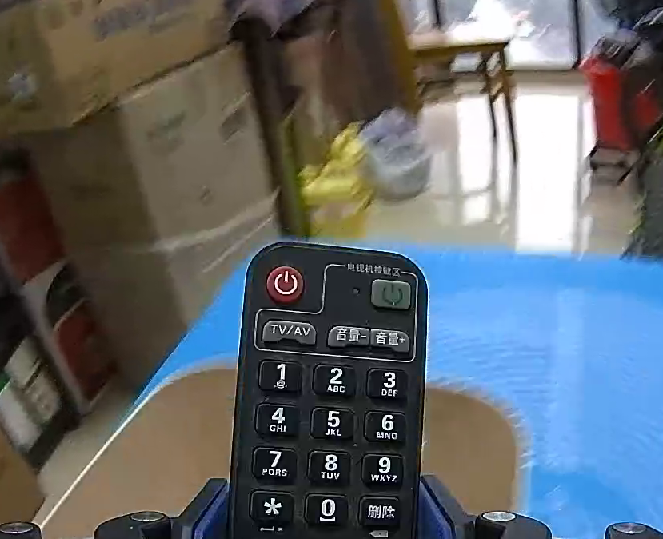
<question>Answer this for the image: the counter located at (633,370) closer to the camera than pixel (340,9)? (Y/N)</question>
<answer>Y</answer>
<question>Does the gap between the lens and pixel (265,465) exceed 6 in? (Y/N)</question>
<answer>N</answer>
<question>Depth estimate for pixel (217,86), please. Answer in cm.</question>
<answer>109.1 cm</answer>
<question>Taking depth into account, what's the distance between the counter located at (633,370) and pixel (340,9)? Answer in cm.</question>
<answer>171.5 cm</answer>
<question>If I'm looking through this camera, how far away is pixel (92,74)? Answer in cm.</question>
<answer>81.4 cm</answer>
